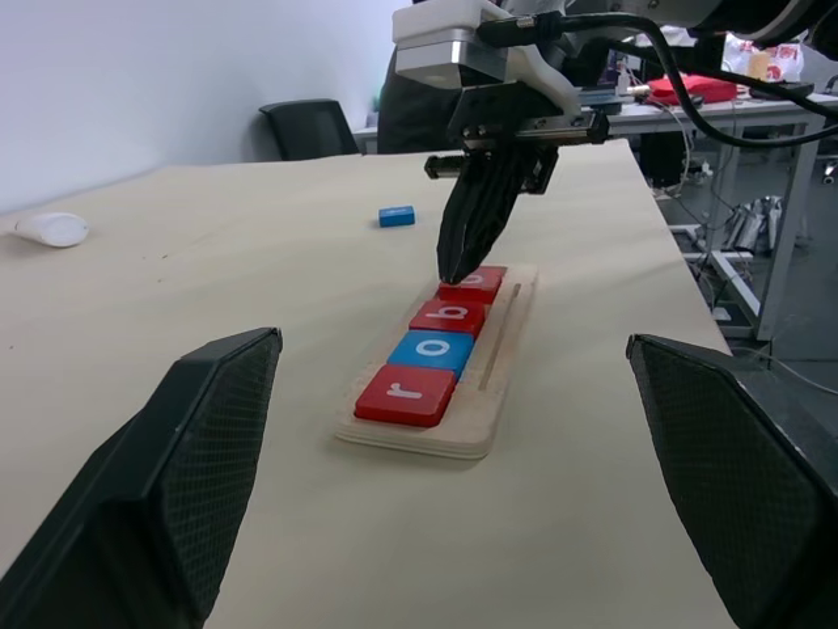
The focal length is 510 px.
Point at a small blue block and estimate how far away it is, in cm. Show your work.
Position in the image: (390, 216)
Endpoints: (378, 218), (413, 214)
Apparent size = √((413 − 378)² + (218 − 214)²) = 35 px
Real size ≈ 3.2 cm
Distance = focal length × real size ÷ apparent size = 510 × 3.2 ÷ 35 = 46.6 cm
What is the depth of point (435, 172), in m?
0.312
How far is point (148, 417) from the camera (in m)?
0.065
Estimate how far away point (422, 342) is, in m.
0.243
